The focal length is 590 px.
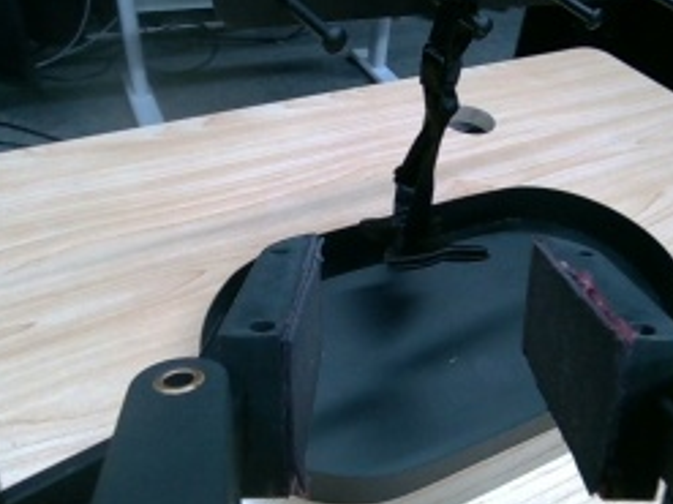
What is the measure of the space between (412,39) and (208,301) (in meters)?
1.999

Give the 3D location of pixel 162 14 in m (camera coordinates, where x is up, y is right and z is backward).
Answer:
(0.780, -0.571, -1.959)

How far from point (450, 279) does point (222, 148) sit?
21.1 centimetres

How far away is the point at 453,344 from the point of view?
340mm

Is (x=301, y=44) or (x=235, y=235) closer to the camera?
(x=235, y=235)

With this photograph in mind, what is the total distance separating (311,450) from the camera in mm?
289

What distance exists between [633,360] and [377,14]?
0.673 feet

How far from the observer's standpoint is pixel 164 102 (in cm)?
169.3

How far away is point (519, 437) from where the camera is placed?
0.952 feet

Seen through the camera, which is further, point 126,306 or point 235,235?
point 235,235

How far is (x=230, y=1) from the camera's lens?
21.0cm

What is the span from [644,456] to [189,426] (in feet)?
0.188

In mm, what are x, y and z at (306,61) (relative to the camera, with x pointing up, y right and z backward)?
(625, -96, -1936)

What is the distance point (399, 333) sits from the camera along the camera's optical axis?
34.3cm

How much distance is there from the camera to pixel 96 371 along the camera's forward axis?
1.037 feet

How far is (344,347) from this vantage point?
0.334 meters

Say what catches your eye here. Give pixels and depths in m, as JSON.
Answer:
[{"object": "black tray", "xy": [431, 374], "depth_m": 0.324}]

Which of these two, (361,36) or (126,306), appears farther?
(361,36)
